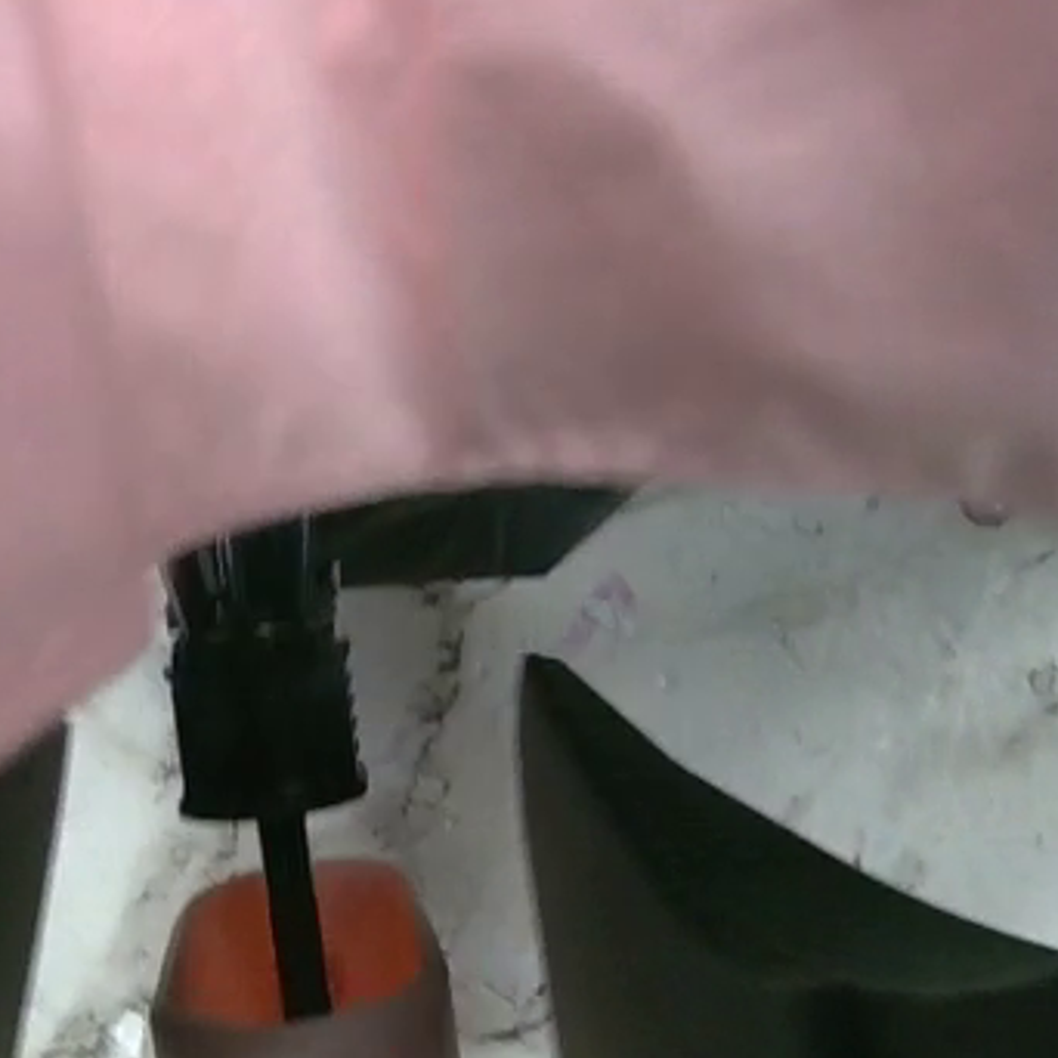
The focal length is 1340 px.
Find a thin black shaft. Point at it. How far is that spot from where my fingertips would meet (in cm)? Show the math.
Where the fingertips would meet: pixel (287, 686), depth ≈ 14.9 cm
Thin black shaft: pixel (279, 833), depth ≈ 13.0 cm
Ahead = object depth - fingertip depth = 13.0 - 14.9 = -1.9 cm
Right of the fingertips ≈ 0.0 cm
Down from the fingertips ≈ 1.2 cm
Straight-line distance = √(ahead² + right² + down²) = √((-1.9)² + 0.0² + 1.2²) = 2.2 cm
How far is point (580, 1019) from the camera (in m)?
0.11
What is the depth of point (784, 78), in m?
0.16
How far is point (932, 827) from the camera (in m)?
0.17
